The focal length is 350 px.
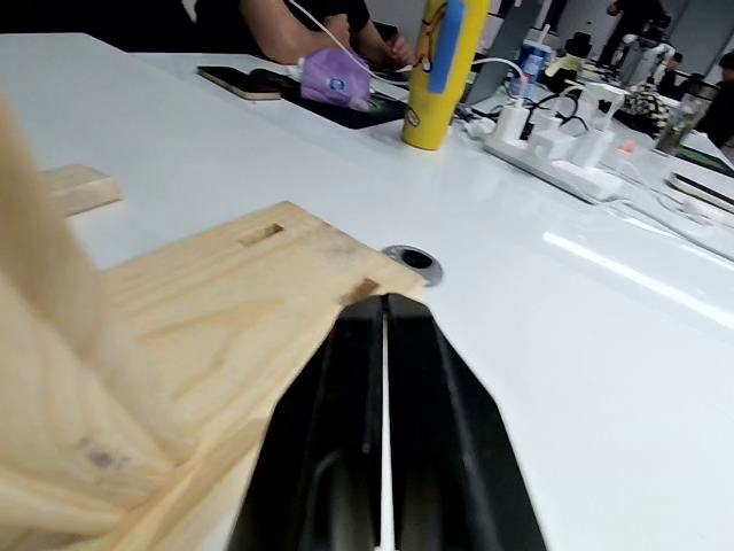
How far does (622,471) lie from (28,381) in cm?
25.3

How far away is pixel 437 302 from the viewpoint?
0.267 meters

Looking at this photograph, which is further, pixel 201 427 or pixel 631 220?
pixel 631 220

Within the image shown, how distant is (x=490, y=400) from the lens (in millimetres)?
65

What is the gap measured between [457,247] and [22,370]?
0.316 meters

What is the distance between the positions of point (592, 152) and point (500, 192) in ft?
0.600

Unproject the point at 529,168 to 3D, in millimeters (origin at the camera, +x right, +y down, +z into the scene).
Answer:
(254, -200, 566)

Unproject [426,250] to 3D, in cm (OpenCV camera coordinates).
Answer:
(4.9, -3.8, 32.1)

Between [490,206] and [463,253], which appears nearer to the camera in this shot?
[463,253]

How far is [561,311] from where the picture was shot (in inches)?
11.58

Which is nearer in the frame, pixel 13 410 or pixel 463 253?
pixel 13 410

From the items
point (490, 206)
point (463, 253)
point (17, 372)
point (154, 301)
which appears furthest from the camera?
point (490, 206)

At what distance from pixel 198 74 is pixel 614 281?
0.687m

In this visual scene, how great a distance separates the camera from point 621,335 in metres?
0.286

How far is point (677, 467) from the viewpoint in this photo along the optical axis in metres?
0.200

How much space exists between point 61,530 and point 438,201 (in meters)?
0.397

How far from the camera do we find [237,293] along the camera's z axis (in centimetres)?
19.6

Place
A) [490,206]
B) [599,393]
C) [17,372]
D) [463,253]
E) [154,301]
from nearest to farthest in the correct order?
[17,372] < [154,301] < [599,393] < [463,253] < [490,206]

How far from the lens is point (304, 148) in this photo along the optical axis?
0.447m

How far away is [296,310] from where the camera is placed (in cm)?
19.6

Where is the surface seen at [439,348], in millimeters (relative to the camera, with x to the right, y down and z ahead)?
(14, 12, 72)

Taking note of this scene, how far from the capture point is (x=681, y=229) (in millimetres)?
517

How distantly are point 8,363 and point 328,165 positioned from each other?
0.392 metres
